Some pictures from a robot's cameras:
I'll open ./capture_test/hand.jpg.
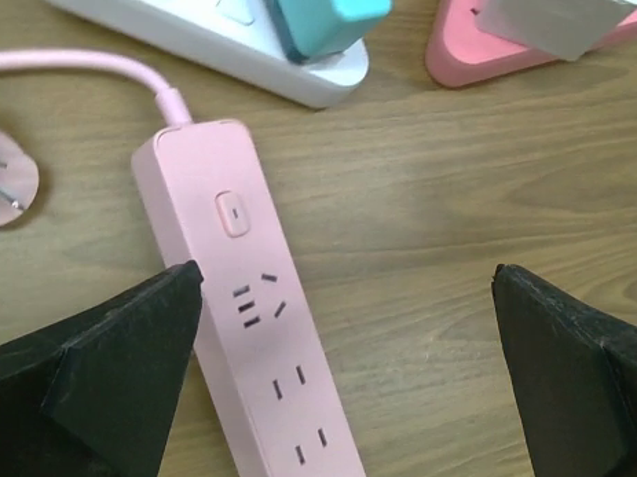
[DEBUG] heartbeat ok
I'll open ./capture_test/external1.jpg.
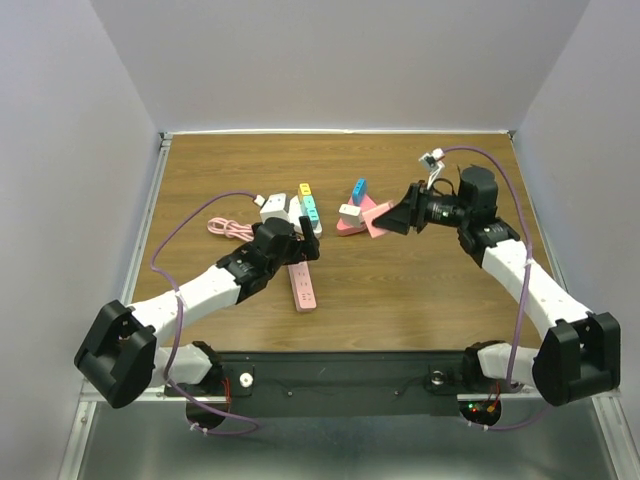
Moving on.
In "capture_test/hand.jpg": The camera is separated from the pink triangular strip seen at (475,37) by 248 mm.
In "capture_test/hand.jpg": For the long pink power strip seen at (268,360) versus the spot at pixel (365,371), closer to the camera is the long pink power strip seen at (268,360).
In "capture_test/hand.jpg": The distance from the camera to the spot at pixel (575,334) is 90 mm.
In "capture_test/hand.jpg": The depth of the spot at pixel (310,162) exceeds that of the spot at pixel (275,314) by 36 mm.
